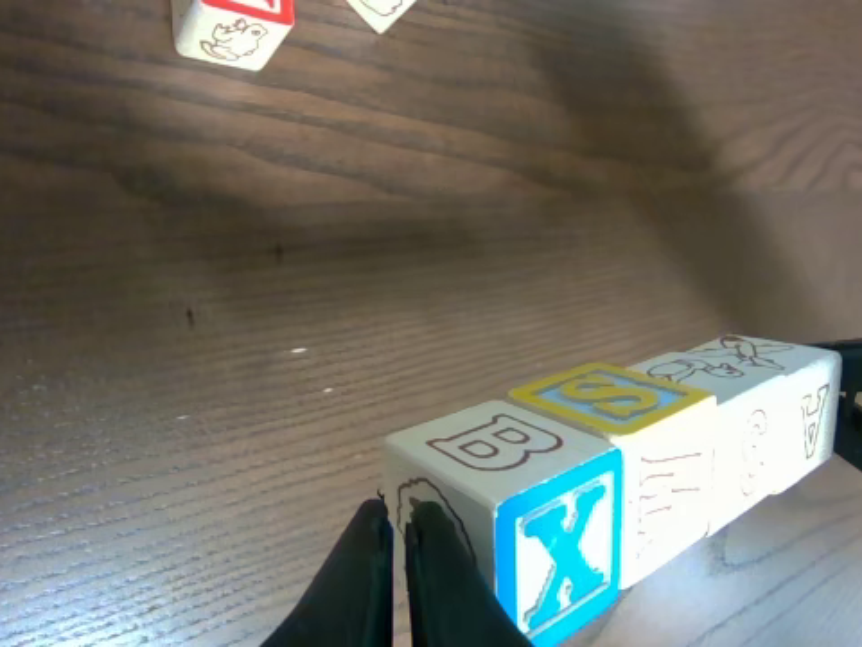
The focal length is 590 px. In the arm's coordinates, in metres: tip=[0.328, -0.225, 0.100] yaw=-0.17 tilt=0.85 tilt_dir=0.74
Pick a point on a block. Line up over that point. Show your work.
Block: at (519, 475)
Going straight down, the gripper lands at: (397, 530)
Error right in the image ≈ 0.010 m
Error up in the image ≈ 0.010 m
Image right, in the arm's axes = (cos(yaw), sin(yaw)) = (cos(-0.17), sin(-0.17)) = (0.986, -0.169)
Image up, in the arm's axes = (-sin(yaw), cos(yaw)) = (0.169, 0.986)
Move = error right × image right + error up × image up = 0.010 × (0.986, -0.169) + 0.010 × (0.169, 0.986) = (0.012, 0.008) m
New position = tip + move = (0.328, -0.225) + (0.012, 0.008) = (0.340, -0.217) m
Length of the move = √(0.012² + 0.008²) = 0.014 m
Lined up already (within 0.02 m)? 0.014 < 0.02, so yes
